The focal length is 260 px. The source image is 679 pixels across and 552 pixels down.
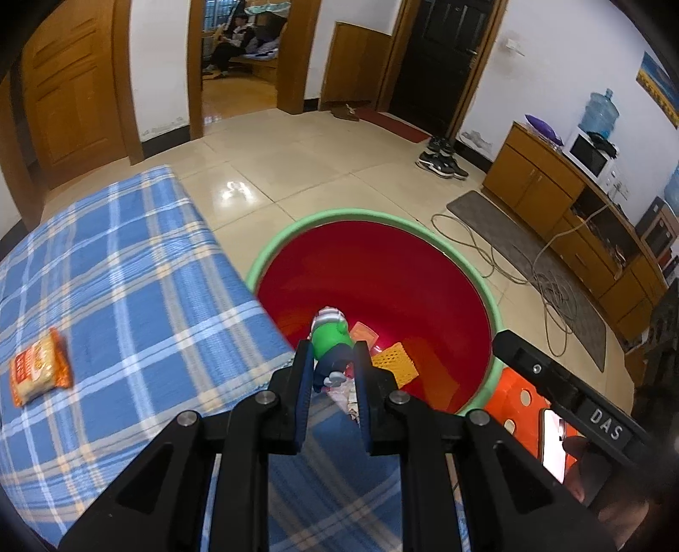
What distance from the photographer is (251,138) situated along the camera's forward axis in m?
1.478

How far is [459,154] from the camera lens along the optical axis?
1967 millimetres

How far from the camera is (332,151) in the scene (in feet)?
4.903

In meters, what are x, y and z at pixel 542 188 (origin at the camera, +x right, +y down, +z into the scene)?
(1.261, -0.566, 1.154)

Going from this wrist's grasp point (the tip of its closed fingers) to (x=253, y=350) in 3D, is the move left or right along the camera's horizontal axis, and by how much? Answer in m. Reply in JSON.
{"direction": "left", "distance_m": 0.054}

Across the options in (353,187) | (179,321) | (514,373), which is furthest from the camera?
(353,187)

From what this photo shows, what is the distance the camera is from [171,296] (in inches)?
6.73

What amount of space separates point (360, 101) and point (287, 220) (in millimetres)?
1941

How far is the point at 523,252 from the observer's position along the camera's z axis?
123.7cm

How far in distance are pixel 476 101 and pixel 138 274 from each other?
244.5 centimetres

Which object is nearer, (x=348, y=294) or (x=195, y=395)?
(x=195, y=395)

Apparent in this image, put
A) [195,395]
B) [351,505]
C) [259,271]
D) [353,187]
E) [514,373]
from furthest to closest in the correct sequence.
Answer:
1. [353,187]
2. [514,373]
3. [259,271]
4. [195,395]
5. [351,505]

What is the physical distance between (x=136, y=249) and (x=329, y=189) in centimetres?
113.4

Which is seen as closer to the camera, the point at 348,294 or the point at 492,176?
the point at 348,294

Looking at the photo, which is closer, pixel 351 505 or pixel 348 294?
pixel 351 505

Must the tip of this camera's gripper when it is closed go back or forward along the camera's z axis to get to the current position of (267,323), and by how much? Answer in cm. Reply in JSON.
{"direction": "forward", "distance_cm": 4.5}

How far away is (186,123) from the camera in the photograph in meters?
1.269

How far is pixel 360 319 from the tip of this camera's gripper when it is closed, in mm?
306

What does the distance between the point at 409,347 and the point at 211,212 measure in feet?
3.268

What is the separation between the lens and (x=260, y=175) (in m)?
1.230

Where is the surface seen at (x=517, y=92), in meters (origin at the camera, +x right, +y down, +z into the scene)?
(1.403, -1.460, 1.245)

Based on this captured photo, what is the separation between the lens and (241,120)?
1.662 m

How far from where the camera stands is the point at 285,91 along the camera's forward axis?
179.4 centimetres

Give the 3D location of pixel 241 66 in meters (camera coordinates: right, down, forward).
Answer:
(-1.468, -3.327, 2.833)

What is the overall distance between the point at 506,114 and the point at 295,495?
2395 millimetres

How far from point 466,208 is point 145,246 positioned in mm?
1561

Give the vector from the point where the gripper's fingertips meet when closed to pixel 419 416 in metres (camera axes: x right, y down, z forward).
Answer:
(0.025, 0.005, -0.064)
